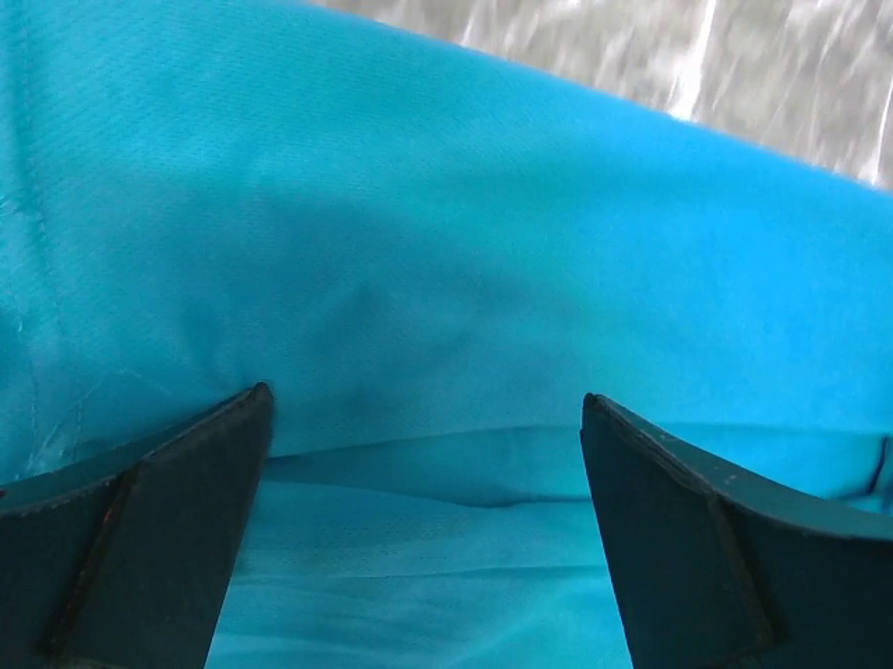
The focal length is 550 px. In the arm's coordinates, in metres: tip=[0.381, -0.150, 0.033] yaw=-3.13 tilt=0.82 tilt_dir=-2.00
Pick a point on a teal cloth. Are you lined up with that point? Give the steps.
Teal cloth: pixel (433, 237)
Spot straight below the gripper: (394, 384)
Gap right in the picture ≈ 0.012 m
Gap up in the picture ≈ 0.046 m
Picture right, in the arm's axes = (cos(yaw), sin(yaw)) = (cos(-3.13), sin(-3.13)) = (-1.000, -0.012)
Picture up, in the arm's axes = (-sin(yaw), cos(yaw)) = (0.012, -1.000)
Move = gap right · picture right + gap up · picture up = 0.012 · (-1.000, -0.012) + 0.046 · (0.012, -1.000) = (-0.011, -0.046) m
Goal = tip + move = (0.381, -0.150) + (-0.011, -0.046) = (0.370, -0.196) m
Distance to move = √((-0.011)² + (-0.046)²) = 0.047 m
Lined up (within 0.02 m)? 0.047 ≥ 0.02, so no
